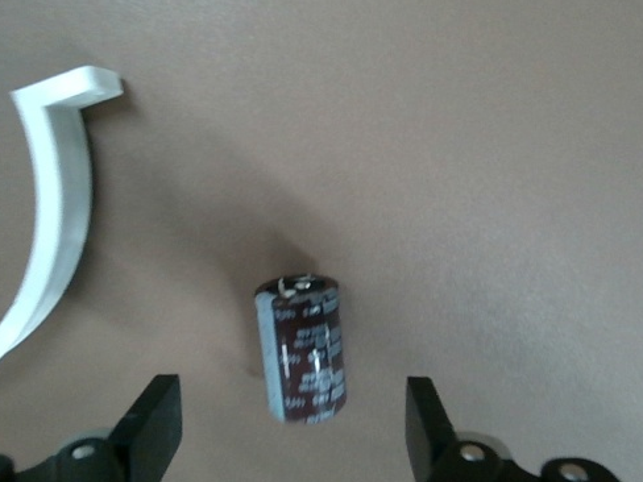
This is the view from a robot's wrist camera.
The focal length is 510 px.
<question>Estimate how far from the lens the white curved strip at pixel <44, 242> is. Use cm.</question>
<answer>16.3</answer>
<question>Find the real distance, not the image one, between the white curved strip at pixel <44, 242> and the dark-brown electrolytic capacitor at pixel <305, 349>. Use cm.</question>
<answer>9.2</answer>
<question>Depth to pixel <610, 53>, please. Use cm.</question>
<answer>18.8</answer>
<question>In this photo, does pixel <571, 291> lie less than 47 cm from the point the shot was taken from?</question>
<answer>yes</answer>
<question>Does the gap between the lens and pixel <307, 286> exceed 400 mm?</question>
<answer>no</answer>
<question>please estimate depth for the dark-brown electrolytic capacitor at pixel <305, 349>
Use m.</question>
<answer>0.178</answer>
